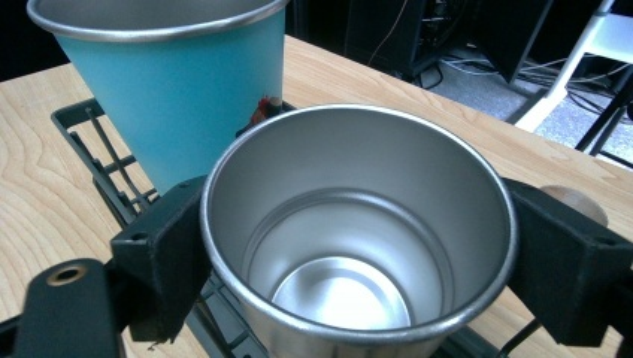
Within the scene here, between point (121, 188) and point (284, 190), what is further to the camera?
point (121, 188)

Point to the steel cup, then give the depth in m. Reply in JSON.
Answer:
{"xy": [359, 246], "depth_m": 0.131}

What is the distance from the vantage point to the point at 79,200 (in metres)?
0.253

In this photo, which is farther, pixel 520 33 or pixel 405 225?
pixel 520 33

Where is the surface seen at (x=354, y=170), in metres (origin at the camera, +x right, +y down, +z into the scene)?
(0.014, -0.003, 0.116)

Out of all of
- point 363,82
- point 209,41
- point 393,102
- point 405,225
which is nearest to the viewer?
point 209,41

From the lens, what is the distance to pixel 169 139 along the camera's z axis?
0.377ft

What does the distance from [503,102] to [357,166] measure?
1.704m

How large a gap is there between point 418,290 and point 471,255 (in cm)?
3.1

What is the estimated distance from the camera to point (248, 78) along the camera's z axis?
0.362 ft

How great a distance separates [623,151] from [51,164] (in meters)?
1.721

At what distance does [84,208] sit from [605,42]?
1730 mm

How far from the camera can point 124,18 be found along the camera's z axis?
0.136 meters

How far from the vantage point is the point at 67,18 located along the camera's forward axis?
0.370 feet

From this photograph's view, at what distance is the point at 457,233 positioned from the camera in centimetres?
9.7

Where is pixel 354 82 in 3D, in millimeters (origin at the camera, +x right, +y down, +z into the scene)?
(47, -117, 396)

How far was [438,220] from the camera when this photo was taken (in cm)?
10.4

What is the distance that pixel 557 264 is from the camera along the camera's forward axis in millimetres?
66
